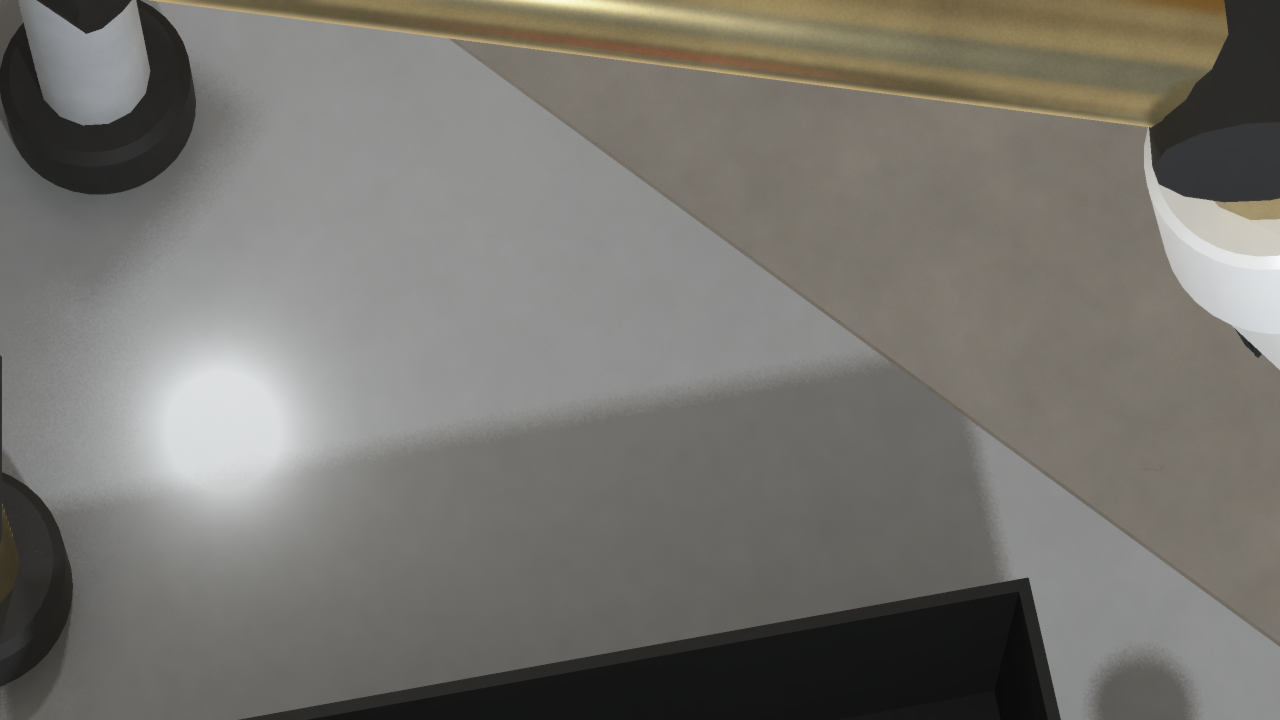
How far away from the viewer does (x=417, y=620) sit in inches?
73.73

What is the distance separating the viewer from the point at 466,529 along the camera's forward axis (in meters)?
1.885

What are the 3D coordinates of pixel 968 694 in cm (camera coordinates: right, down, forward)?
(11.7, 11.9, 186.0)

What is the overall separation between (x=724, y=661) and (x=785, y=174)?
0.901 metres

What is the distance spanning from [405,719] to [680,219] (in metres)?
0.260

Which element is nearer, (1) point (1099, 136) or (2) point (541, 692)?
(2) point (541, 692)

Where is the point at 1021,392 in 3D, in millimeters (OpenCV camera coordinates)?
(190, 16, 2602)

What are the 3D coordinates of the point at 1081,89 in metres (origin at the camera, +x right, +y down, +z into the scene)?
(0.121, -0.074, 1.429)

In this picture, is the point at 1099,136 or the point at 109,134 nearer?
the point at 109,134

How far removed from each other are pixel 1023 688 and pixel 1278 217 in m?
0.310

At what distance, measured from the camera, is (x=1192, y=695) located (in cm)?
186.5

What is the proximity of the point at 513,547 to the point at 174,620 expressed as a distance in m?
0.124

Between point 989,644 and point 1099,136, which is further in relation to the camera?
point 1099,136

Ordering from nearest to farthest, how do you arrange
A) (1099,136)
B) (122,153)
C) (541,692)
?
(541,692)
(122,153)
(1099,136)

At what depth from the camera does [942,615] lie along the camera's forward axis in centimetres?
176.2

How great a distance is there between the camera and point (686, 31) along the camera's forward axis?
1384mm

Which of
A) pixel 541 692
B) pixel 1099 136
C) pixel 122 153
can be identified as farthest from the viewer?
pixel 1099 136

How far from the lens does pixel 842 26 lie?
54.97 inches

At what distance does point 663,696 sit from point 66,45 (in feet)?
1.020

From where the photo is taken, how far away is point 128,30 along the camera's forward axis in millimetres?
1848

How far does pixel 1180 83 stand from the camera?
56.53 inches

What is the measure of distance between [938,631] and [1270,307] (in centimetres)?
26.6

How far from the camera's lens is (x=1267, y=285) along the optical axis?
5.031ft
